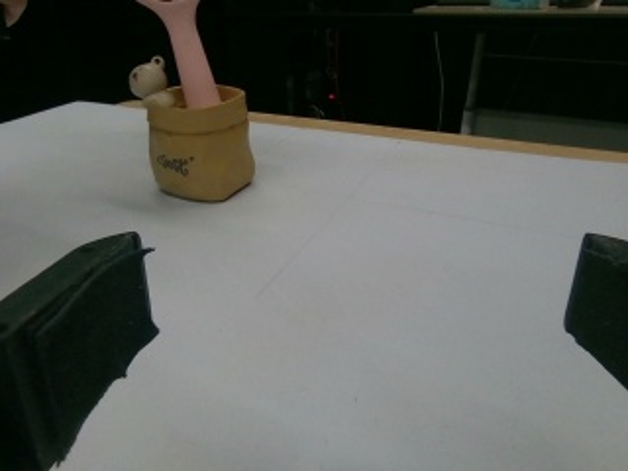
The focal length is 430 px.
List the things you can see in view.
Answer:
I can see a tan sack-shaped container, a pink item standing in it, a small pale figure, a white tabletop and two dark gripper fingers.
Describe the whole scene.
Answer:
A tan, sack-shaped container sits on a white tabletop, with a pink utensil-like item and a small pale figure at its rim. Two dark gripper fingers reach in from the left and right edges. The background beyond the table is mostly dark.
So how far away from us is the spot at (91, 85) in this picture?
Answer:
1.150 m
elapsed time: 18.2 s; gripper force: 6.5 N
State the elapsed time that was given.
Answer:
The elapsed time given is 18.2 s.
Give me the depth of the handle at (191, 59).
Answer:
0.308 m
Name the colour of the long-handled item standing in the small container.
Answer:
Pale pink
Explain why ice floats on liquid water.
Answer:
Ice floats because water expands as it freezes, making ice less dense than liquid water.
